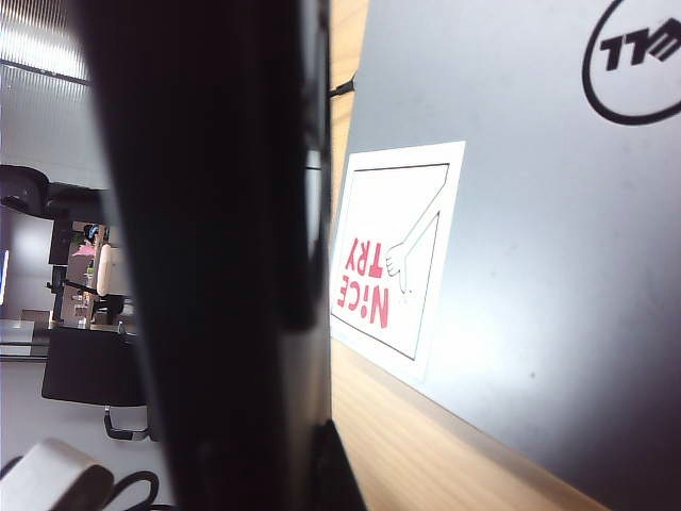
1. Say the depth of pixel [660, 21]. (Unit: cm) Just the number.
11.7
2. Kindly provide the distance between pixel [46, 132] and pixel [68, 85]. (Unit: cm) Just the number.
44.9
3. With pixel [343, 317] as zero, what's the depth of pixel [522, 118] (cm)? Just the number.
-9.0
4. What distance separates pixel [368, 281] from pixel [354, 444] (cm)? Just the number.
9.4
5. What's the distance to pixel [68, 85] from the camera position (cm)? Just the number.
416.8
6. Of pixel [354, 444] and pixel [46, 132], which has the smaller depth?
pixel [354, 444]
